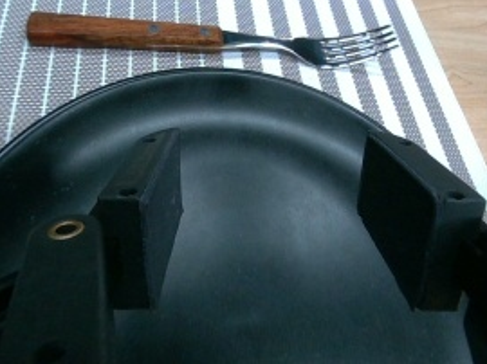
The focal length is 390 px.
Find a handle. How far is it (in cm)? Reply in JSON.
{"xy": [55, 29], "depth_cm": 19.9}
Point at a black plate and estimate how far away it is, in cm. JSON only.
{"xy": [280, 292], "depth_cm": 15.9}
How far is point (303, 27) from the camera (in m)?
0.25
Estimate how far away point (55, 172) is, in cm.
15.4
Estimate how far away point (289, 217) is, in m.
0.18
